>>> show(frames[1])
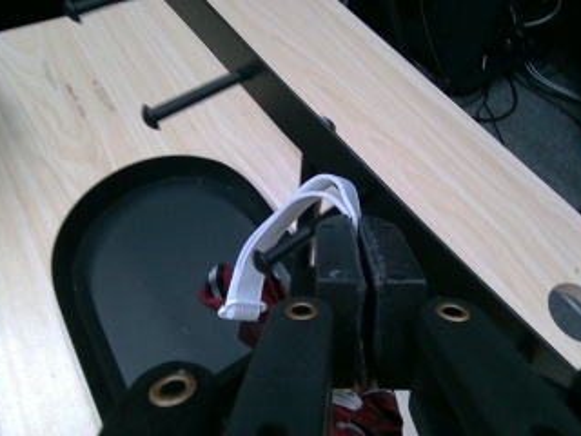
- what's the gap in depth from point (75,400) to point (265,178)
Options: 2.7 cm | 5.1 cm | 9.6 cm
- 9.6 cm
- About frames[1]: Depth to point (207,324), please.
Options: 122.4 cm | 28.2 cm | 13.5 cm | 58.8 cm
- 28.2 cm
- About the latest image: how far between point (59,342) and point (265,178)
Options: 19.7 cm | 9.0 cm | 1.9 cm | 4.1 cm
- 19.7 cm
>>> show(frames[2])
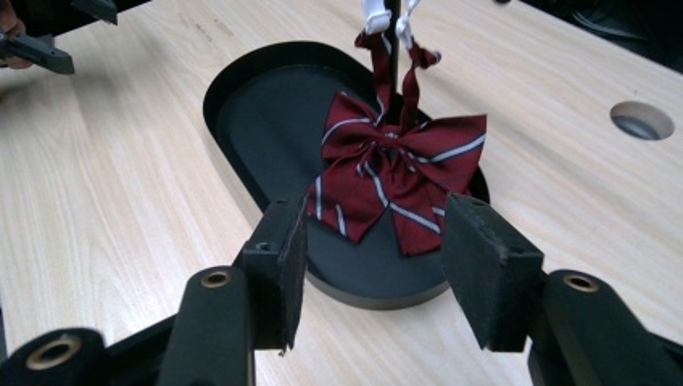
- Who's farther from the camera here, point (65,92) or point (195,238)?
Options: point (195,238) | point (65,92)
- point (65,92)
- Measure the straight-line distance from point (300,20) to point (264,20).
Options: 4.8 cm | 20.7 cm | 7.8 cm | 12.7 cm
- 4.8 cm
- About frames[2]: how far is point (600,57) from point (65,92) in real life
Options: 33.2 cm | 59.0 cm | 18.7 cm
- 59.0 cm
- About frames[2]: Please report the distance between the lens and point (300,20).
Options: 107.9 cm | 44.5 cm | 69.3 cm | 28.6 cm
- 44.5 cm
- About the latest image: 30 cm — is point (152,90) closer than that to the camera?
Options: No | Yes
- No
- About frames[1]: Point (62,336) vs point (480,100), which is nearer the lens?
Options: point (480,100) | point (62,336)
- point (62,336)
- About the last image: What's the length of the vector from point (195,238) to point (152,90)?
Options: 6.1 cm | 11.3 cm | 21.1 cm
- 21.1 cm
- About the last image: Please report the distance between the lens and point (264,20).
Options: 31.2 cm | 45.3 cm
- 45.3 cm
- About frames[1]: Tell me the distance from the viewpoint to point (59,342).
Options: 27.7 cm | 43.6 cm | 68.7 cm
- 27.7 cm
